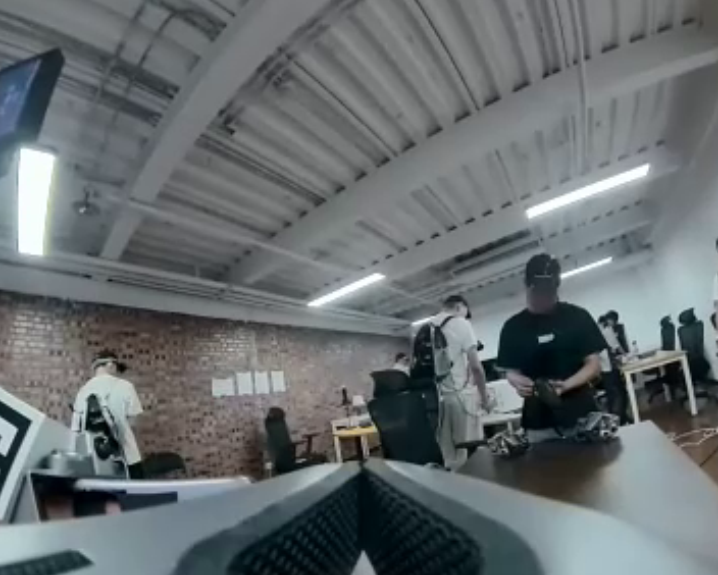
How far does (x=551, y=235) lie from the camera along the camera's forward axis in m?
4.505

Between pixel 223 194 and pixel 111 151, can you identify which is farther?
pixel 223 194

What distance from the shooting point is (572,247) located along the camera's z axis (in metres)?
4.375

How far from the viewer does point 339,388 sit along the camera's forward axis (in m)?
5.381

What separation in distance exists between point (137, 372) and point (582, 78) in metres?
4.568

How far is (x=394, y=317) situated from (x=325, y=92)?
13.915ft

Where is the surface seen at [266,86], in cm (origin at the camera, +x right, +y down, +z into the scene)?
(-58.7, -129.4, 175.6)

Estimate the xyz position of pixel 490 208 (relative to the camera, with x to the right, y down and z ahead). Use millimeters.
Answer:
(1632, -993, 3629)

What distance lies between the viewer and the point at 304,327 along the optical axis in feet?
17.088

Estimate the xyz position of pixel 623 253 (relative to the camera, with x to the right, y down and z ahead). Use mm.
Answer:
(4352, -626, 4172)

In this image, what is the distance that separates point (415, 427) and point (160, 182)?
7.641 feet

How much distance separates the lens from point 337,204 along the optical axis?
9.474 ft

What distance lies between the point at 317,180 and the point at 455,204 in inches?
65.37

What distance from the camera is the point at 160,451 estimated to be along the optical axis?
2.721 metres

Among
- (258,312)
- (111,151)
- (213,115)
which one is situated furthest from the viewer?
(258,312)

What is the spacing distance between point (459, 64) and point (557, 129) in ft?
4.118

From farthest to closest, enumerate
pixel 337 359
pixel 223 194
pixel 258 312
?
pixel 337 359 → pixel 258 312 → pixel 223 194

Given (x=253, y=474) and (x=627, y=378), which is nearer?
(x=627, y=378)

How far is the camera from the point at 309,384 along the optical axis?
15.868 feet

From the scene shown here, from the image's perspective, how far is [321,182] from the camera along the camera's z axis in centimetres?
277.1

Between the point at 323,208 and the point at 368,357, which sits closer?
the point at 323,208

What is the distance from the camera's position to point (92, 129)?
162.4 cm

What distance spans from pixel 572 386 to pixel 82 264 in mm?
4031
